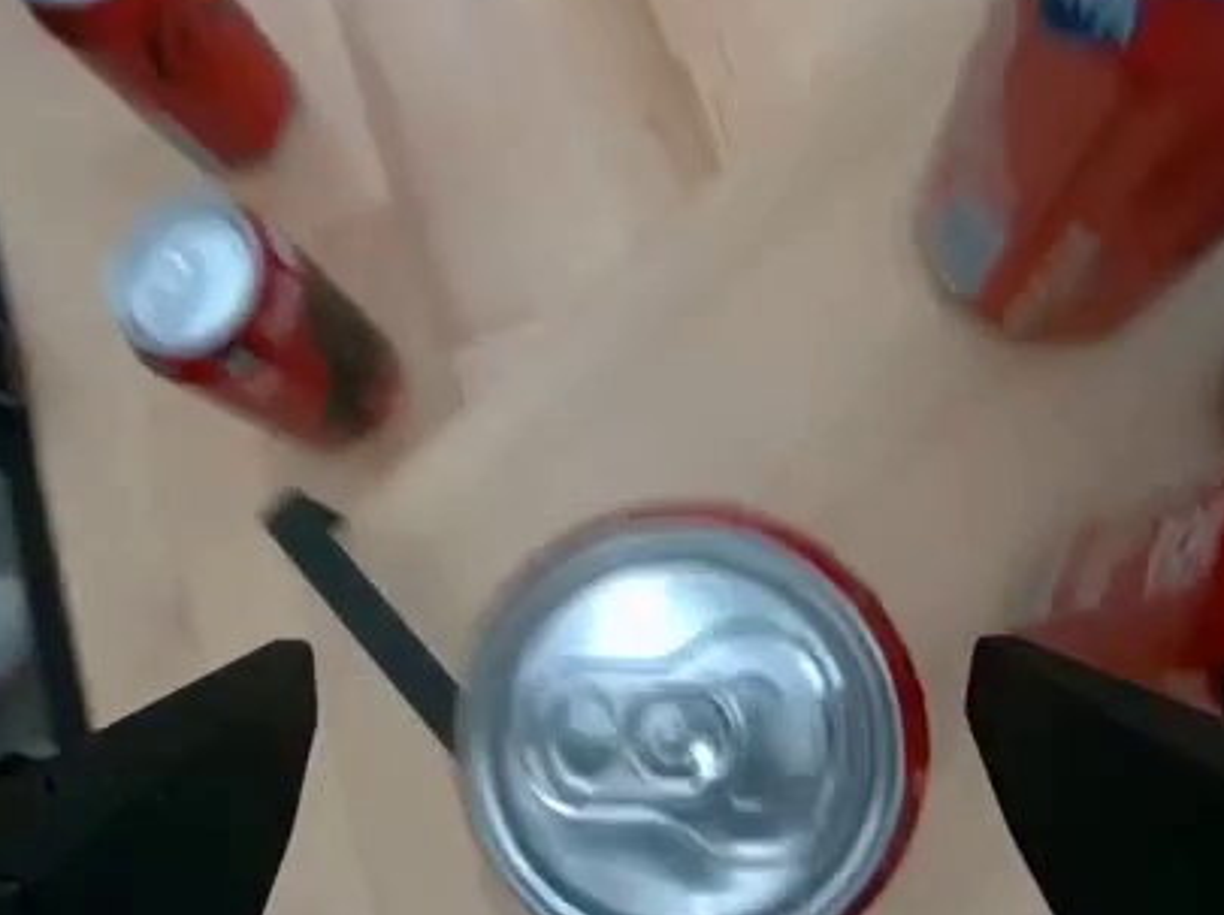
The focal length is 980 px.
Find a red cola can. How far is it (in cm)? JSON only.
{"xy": [243, 321], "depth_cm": 30.9}
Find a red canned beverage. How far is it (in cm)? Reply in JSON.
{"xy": [149, 16], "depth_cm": 35.6}
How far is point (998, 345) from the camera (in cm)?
24.2
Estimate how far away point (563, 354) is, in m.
0.261
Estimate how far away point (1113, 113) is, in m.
0.150
